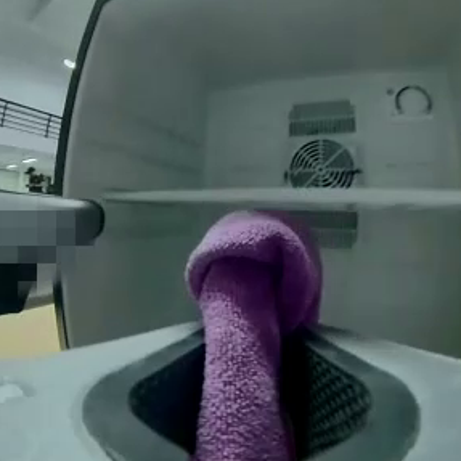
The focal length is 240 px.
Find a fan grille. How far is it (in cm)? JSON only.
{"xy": [323, 164], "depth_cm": 29.3}
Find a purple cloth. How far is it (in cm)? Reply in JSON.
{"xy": [256, 267], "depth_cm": 8.4}
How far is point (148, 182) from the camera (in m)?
0.260
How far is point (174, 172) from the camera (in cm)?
30.0
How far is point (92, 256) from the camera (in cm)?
19.5
